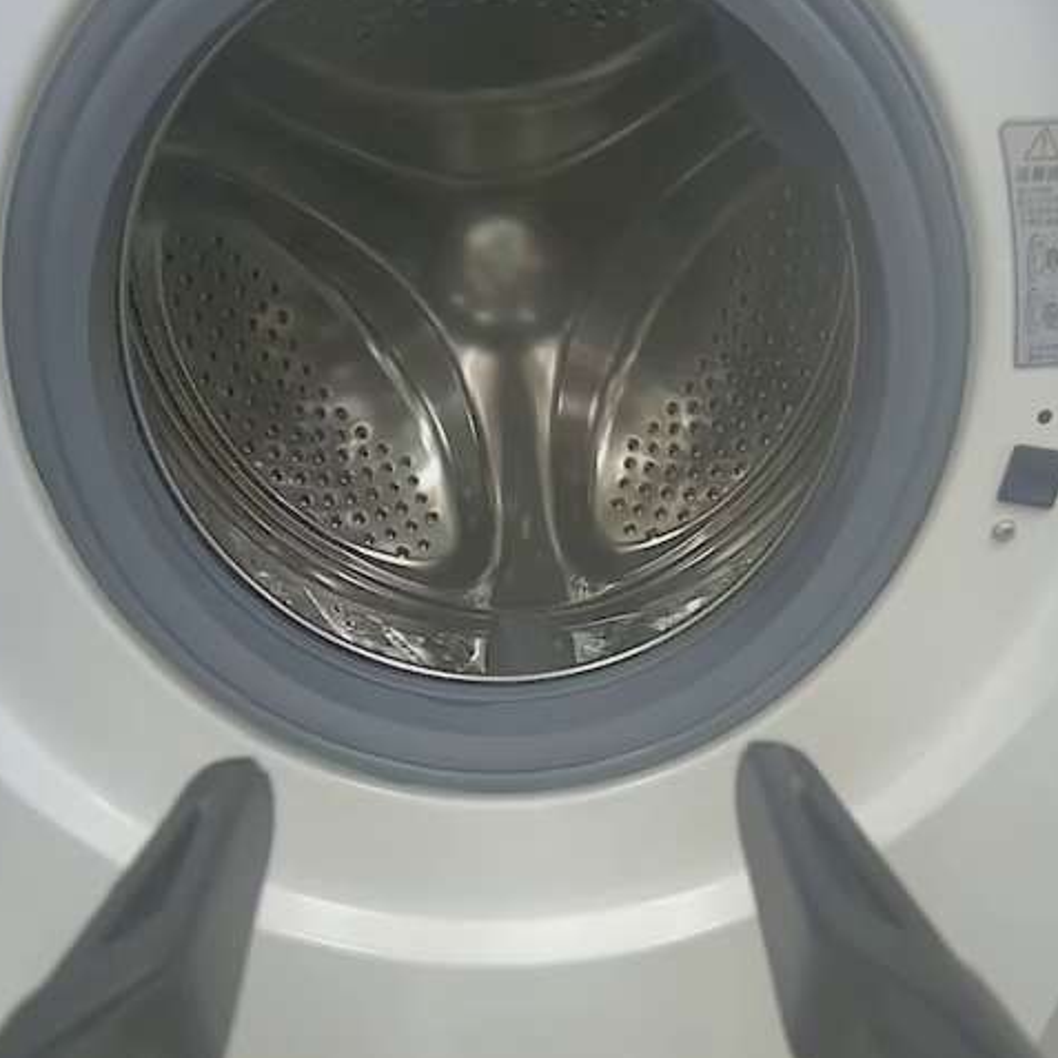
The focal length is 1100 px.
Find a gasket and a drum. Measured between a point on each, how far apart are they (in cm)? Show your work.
Gasket: pixel (92, 480), depth ≈ 39.4 cm
Drum: pixel (491, 300), depth ≈ 40.1 cm
Offset in the image plane ≈ 15.9 cm
Depth offset = 40.1 - 39.4 = 0.7 cm
Straight-line distance = √(offset in the image plane² + depth offset²) = √(15.9² + 0.7²) = 15.9 cm
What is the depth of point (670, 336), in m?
0.406
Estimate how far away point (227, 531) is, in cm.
42.3
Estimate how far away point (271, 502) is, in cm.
42.6
